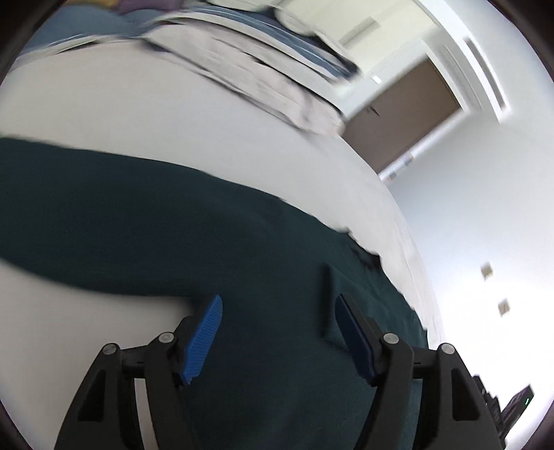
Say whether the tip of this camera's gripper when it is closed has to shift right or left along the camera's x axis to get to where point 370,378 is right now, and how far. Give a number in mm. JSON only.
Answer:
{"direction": "right", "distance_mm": 34}

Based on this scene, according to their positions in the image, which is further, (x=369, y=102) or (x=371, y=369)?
(x=369, y=102)

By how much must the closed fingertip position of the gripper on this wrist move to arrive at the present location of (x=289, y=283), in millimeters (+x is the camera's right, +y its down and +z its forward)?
(12, 10, 69)

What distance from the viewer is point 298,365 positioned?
0.154 m

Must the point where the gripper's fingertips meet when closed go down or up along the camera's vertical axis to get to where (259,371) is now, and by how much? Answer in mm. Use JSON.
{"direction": "down", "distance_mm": 64}

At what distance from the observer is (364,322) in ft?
0.274

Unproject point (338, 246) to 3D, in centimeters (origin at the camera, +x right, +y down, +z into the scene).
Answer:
(9.4, 1.5, 31.8)

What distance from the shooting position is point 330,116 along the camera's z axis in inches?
21.02

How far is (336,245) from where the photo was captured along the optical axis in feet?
1.035

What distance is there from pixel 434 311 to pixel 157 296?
83.0cm

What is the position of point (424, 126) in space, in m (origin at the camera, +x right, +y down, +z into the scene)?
(1.943, -1.466, 2.013)

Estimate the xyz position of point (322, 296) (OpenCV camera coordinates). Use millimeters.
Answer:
(49, 65, 219)

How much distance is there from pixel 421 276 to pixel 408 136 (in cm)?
243.0

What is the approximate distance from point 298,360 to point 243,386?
0.186ft

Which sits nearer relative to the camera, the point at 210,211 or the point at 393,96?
the point at 210,211

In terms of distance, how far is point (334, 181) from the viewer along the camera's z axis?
0.537m

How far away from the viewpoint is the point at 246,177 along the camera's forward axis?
0.279 metres

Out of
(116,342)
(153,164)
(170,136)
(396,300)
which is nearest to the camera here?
(116,342)

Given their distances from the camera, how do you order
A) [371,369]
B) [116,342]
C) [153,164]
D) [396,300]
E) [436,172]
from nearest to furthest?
1. [371,369]
2. [116,342]
3. [153,164]
4. [396,300]
5. [436,172]

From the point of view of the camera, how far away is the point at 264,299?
0.558ft

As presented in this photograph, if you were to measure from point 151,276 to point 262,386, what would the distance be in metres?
0.111

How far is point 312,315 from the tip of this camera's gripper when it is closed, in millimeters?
84

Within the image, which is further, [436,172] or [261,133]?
[436,172]

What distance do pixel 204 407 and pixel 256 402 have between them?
1.52 inches

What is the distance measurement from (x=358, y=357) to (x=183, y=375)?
2.68 inches

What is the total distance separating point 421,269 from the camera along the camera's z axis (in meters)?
0.715

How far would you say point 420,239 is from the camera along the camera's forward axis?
1672mm
